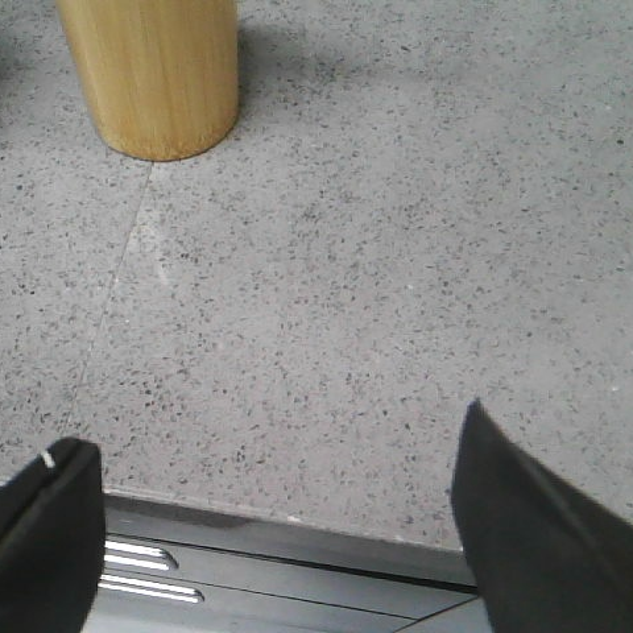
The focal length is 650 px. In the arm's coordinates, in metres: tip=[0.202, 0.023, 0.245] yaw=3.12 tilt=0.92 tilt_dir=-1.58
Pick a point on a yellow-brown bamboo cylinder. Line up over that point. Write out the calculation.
Yellow-brown bamboo cylinder: at (156, 60)
Where the gripper would land: (288, 597)
Gap right in the picture ~ -0.049 m
Gap up in the picture ~ 0.204 m
Picture right, in the arm's axes = (cos(yaw), sin(yaw)) = (cos(3.12), sin(3.12)) = (-1.000, 0.022)
Picture up, in the arm's axes = (-sin(yaw), cos(yaw)) = (-0.022, -1.000)
Move = gap right * picture right + gap up * picture up = -0.049 * (-1.000, 0.022) + 0.204 * (-0.022, -1.000) = (0.045, -0.205) m
New position = tip + move = (0.202, 0.023) + (0.045, -0.205) = (0.247, -0.182) m
Distance to move = sqrt(0.045**2 + (-0.205)**2) = 0.210 m
Already lined up (within 0.02 m)? 0.210 >= 0.02, so no
